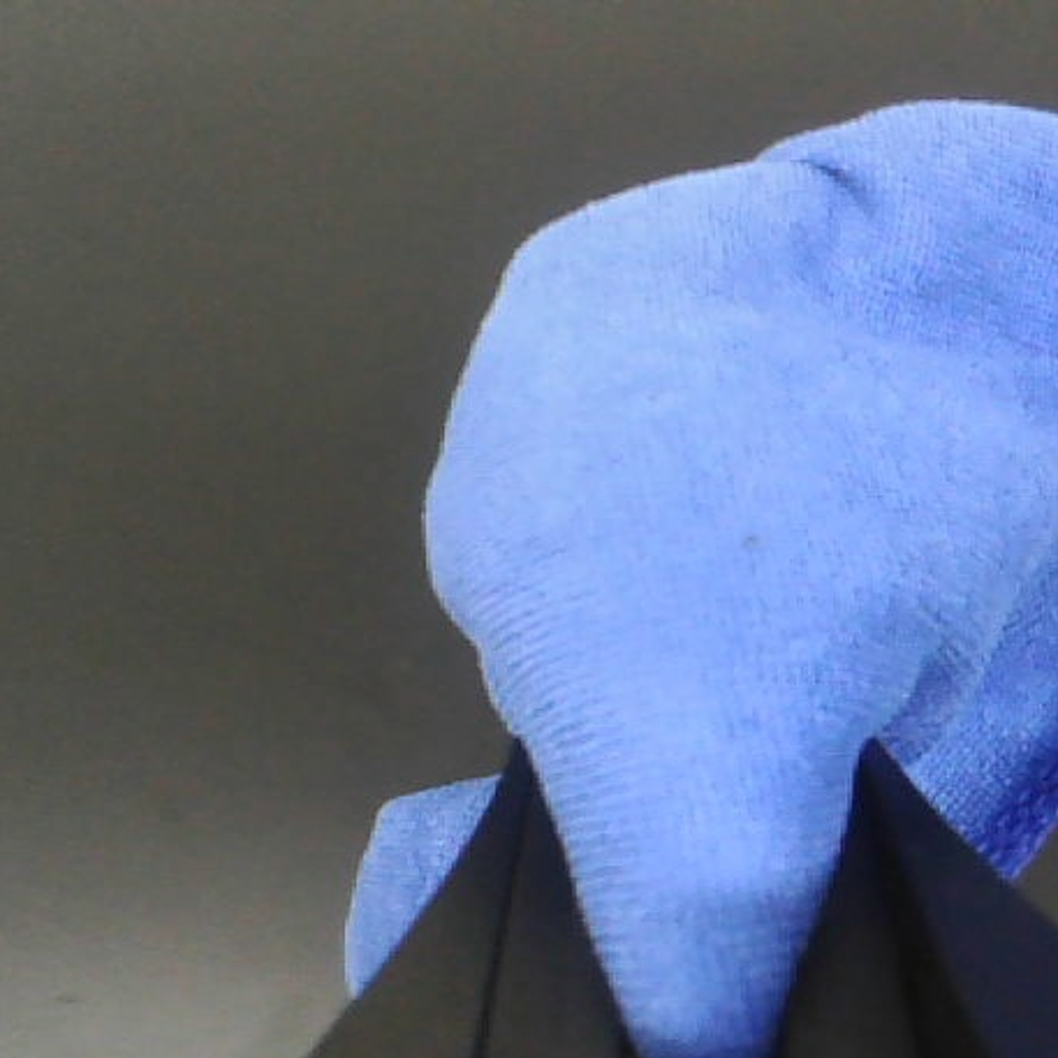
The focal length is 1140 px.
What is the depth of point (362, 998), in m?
0.076
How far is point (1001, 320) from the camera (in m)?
0.137
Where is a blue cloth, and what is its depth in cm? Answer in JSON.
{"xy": [843, 429], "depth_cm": 11.6}
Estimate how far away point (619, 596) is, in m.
0.101
